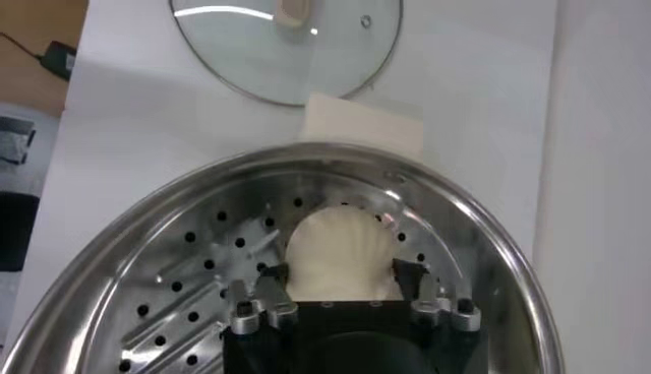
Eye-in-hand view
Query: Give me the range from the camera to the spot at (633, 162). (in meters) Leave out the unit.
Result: 0.501
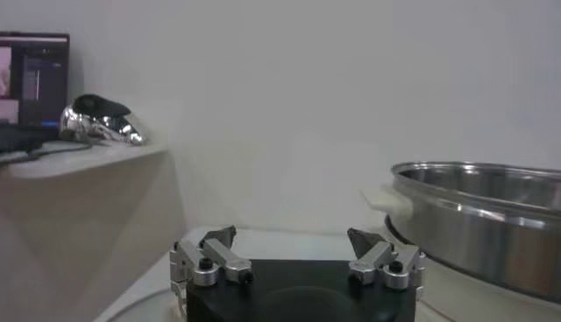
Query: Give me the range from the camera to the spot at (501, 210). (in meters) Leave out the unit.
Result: 0.237
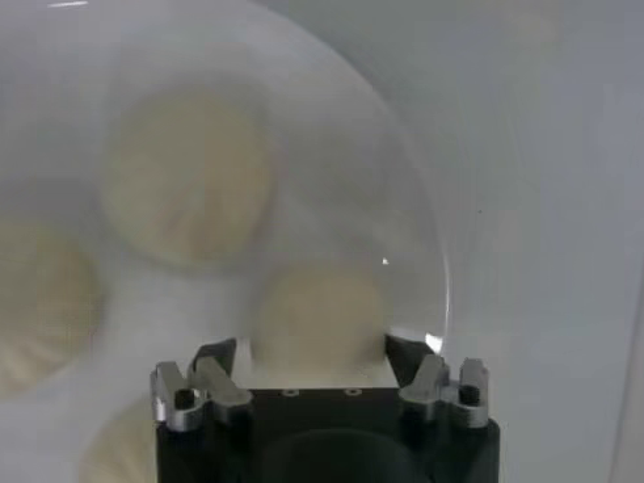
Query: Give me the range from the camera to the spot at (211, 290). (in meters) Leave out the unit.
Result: 0.223
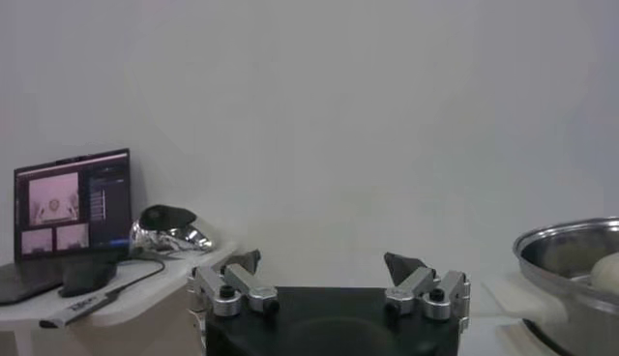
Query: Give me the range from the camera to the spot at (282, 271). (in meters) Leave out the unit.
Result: 0.712
